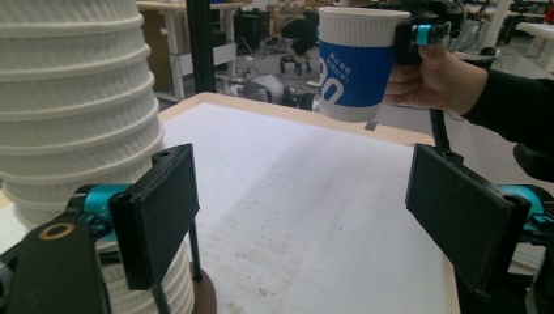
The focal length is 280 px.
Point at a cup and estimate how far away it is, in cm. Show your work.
Pixel: (357, 29)
Endpoints: (319, 63), (392, 66)
Size in the image = sqrt((392 - 319)**2 + (66 - 63)**2) = 73 px
True size ~ 6.1 cm
Distance from the camera = focal length * true size / size in the image = 280 * 6.1 / 73 = 23.4 cm
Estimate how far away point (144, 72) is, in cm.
13.8
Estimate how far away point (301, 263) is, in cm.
29.6
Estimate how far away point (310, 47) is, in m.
3.160
